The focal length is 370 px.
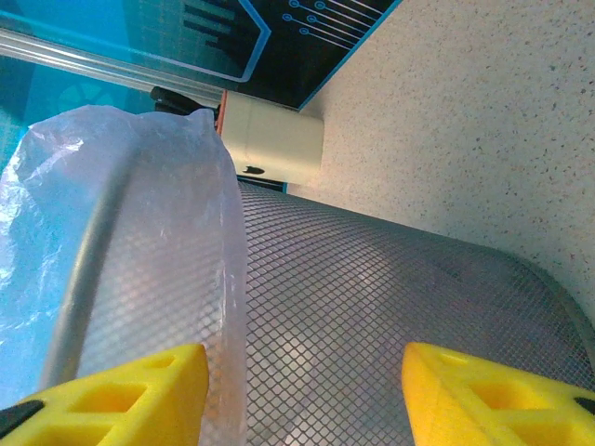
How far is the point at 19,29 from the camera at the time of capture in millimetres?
746

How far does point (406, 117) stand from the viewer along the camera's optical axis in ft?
1.494

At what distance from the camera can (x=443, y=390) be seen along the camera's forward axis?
0.224 feet

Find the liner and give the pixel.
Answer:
(158, 251)

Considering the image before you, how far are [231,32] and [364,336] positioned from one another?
68.6cm

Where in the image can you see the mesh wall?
(390, 307)

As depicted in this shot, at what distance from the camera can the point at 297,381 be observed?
14.1 centimetres

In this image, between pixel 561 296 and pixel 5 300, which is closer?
pixel 5 300

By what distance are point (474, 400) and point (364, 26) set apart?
68.1 centimetres

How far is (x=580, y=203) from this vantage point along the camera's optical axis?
0.242 meters

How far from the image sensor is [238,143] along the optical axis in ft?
2.147

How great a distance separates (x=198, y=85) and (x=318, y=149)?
375 mm

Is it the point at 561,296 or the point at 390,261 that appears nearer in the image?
the point at 390,261

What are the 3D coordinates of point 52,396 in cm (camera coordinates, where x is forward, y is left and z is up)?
(6.5, 4.4, -3.1)

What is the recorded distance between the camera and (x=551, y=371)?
0.646ft

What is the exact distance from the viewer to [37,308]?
0.109 metres

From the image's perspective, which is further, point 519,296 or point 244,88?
point 244,88

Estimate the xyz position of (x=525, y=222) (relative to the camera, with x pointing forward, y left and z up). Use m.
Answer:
(0.278, -0.175, 0.003)

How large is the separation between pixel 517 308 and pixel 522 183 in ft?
0.395
